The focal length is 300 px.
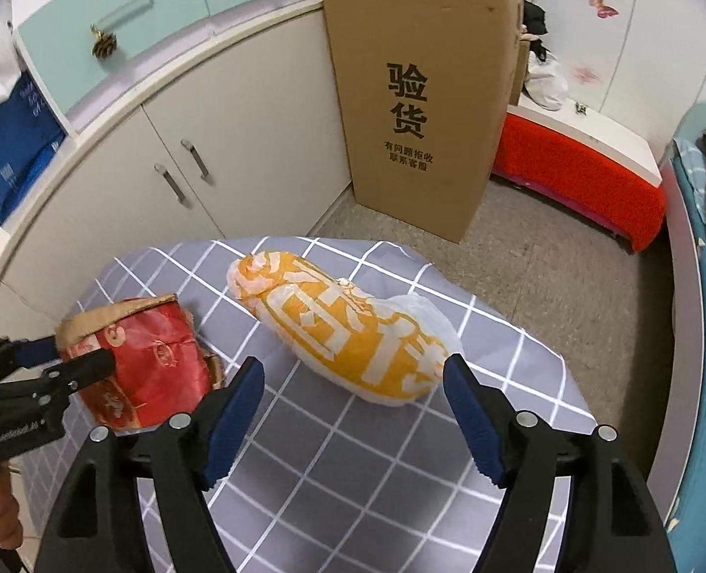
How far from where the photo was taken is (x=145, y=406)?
5.86 inches

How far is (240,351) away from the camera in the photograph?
18.2 cm

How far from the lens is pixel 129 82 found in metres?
0.36

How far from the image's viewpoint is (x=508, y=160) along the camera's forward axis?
975mm

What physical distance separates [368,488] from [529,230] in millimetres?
1153

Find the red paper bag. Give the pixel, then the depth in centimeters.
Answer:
(151, 362), 15.0 centimeters

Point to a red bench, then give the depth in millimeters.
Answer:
(584, 179), 823 millimeters

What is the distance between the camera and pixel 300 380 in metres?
0.17

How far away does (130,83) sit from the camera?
0.37m

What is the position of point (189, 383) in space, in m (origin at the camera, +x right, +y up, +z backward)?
(-0.098, -0.059, -0.157)

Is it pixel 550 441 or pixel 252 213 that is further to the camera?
pixel 252 213

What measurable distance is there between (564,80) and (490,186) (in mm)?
583

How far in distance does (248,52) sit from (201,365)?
24.39 inches

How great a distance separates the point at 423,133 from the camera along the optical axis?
0.73 m

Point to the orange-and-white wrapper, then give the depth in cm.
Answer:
(343, 332), 14.1 cm

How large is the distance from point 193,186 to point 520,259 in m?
1.02

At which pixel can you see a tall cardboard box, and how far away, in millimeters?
[421, 106], 656 millimeters

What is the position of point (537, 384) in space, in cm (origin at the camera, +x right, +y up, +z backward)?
(10.8, -5.8, -14.9)

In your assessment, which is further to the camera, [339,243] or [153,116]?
[153,116]

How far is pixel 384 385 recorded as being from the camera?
136 mm

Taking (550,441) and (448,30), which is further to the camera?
(448,30)
